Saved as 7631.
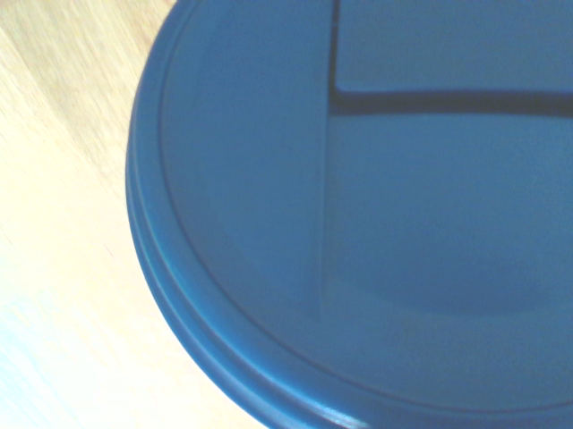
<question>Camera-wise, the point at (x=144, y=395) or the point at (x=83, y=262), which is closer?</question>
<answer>the point at (x=83, y=262)</answer>
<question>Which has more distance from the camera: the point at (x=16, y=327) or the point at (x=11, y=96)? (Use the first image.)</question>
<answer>the point at (x=16, y=327)</answer>
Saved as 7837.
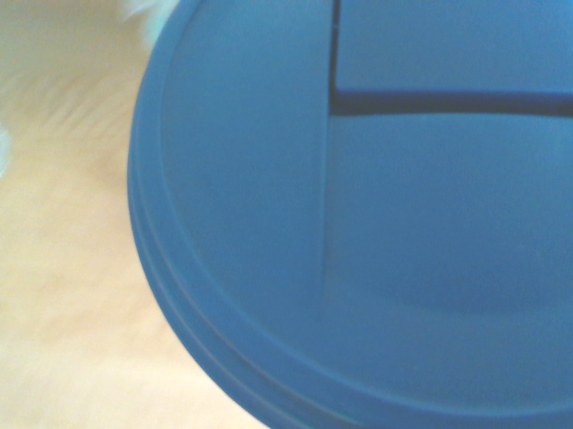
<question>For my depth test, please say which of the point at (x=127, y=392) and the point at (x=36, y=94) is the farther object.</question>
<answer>the point at (x=36, y=94)</answer>
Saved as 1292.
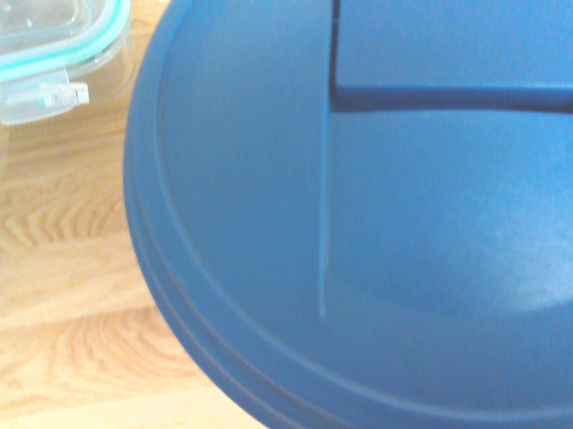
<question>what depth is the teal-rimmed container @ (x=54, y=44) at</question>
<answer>30.2 cm</answer>
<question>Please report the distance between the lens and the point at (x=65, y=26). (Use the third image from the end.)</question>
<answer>28.3 cm</answer>
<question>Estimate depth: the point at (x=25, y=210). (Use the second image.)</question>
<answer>39.4 cm</answer>
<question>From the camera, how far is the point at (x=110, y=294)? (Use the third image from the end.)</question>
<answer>37.2 cm</answer>
